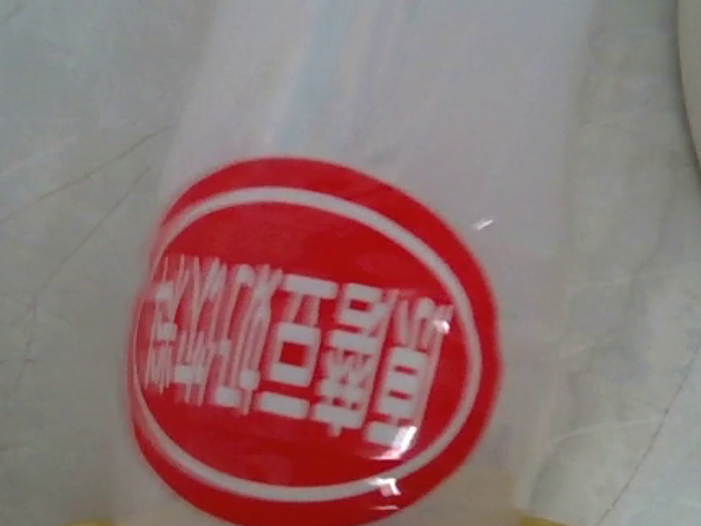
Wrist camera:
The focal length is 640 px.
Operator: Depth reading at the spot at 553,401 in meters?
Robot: ~0.116 meters
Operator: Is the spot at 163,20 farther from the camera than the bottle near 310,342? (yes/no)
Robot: yes
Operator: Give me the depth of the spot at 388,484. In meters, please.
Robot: ~0.067 meters
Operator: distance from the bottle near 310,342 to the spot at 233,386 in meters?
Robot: ~0.010 meters
